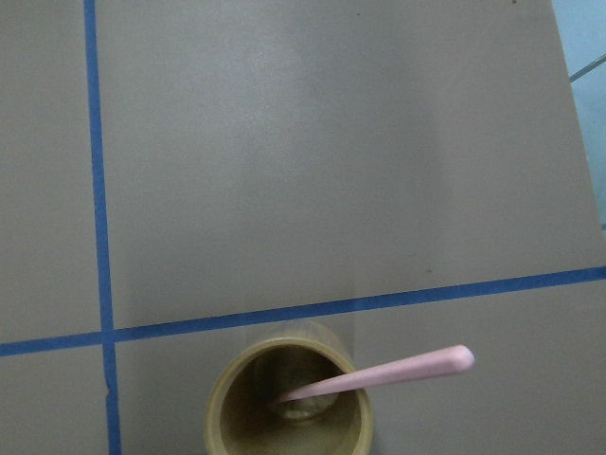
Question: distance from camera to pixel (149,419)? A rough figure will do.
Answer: 34 cm

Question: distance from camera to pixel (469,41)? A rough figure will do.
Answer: 38 cm

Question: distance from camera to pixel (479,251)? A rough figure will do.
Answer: 35 cm

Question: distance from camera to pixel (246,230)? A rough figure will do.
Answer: 36 cm

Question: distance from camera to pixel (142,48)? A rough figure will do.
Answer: 38 cm

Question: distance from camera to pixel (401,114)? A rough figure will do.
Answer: 37 cm

